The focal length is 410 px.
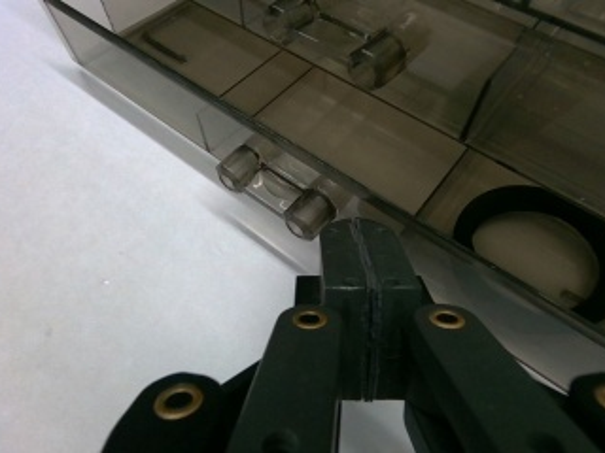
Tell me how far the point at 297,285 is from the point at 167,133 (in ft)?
0.304

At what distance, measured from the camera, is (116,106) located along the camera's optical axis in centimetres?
16.0

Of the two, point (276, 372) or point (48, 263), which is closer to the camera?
point (276, 372)

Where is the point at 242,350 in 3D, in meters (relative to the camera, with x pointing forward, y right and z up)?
(0.110, -0.016, -0.033)

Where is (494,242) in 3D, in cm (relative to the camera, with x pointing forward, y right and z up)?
(10.8, 5.2, -0.4)

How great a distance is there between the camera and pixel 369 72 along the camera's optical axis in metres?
0.088

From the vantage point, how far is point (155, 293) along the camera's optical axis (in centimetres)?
11.9

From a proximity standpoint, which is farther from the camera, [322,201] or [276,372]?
[322,201]

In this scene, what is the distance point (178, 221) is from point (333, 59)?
0.232 ft

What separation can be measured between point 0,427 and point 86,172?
0.259 ft

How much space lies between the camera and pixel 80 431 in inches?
3.98

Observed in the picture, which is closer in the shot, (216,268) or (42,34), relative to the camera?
(216,268)

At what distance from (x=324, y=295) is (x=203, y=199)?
0.246 feet

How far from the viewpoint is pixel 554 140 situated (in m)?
0.082

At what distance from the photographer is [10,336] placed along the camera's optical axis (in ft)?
0.374

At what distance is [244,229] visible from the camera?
0.130 metres

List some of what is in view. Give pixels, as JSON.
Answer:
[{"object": "black ring", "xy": [539, 248]}]

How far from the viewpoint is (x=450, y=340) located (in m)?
0.062
